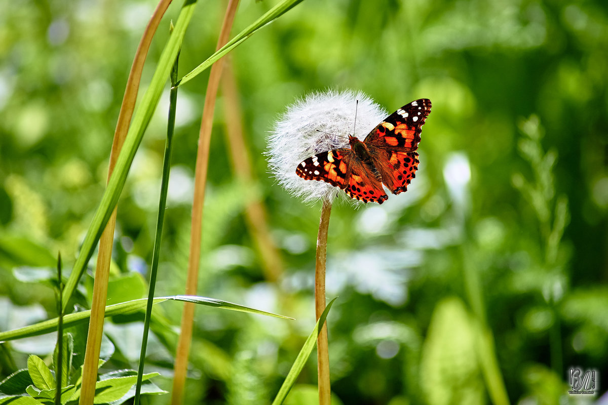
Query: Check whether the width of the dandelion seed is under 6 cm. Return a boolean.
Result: true
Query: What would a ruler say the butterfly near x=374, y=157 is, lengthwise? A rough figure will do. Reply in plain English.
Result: 5 cm or so.
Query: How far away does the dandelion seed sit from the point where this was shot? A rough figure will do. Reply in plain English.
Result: 24 cm, roughly.
